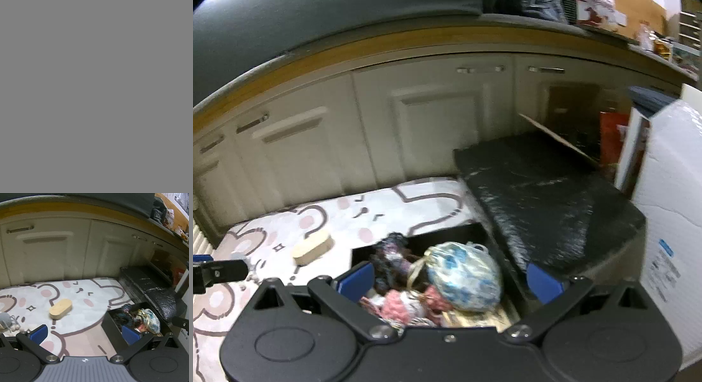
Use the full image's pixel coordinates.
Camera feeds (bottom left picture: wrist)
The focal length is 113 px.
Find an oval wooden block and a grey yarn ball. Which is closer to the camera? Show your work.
Oval wooden block: at (61, 309), depth ≈ 35.7 cm
Grey yarn ball: at (4, 320), depth ≈ 26.8 cm
Depths: 26.8 < 35.7
Closer to the camera: grey yarn ball
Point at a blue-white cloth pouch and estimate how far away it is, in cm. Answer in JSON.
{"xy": [150, 320], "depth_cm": 29.6}
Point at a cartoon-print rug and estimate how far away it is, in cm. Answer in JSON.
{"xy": [78, 295], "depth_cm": 45.1}
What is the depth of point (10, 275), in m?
0.399
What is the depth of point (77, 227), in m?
0.359
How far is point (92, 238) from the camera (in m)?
0.409
